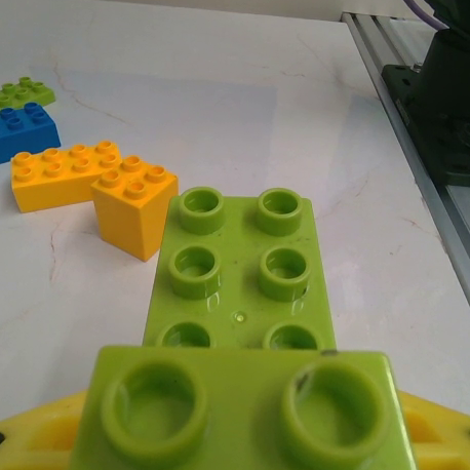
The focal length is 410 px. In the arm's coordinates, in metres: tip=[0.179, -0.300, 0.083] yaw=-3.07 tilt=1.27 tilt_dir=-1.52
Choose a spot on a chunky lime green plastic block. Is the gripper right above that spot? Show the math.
Chunky lime green plastic block: at (175, 418)
Where the gripper would land: (237, 390)
Gap right in the picture ≈ -0.010 m
Gap up in the picture ≈ -0.022 m
Picture right, in the arm's axes = (cos(yaw), sin(yaw)) = (cos(-3.07), sin(-3.07)) = (-0.997, -0.072)
Picture up, in the arm's axes = (-sin(yaw), cos(yaw)) = (0.072, -0.997)
Move = gap right × picture right + gap up × picture up = -0.010 × (-0.997, -0.072) + (-0.022) × (0.072, -0.997) = (0.008, 0.023) m
New position = tip + move = (0.179, -0.300) + (0.008, 0.023) = (0.187, -0.277) m
Distance to move = √(0.008² + 0.023²) = 0.024 m
Lined up (within 0.02 m)? 0.024 ≥ 0.02, so no
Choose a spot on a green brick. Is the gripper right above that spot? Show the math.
Green brick: at (28, 91)
Where the gripper would land: (237, 390)
Gap right in the picture ≈ -0.160 m
Gap up in the picture ≈ 0.268 m
Picture right, in the arm's axes = (cos(yaw), sin(yaw)) = (cos(-3.07), sin(-3.07)) = (-0.997, -0.072)
Picture up, in the arm's axes = (-sin(yaw), cos(yaw)) = (0.072, -0.997)
Move = gap right × picture right + gap up × picture up = -0.160 × (-0.997, -0.072) + 0.268 × (0.072, -0.997) = (0.179, -0.256) m
New position = tip + move = (0.179, -0.300) + (0.179, -0.256) = (0.358, -0.556) m
Distance to move = √(0.179² + (-0.256)²) = 0.312 m
Lined up (within 0.02 m)? 0.312 ≥ 0.02, so no
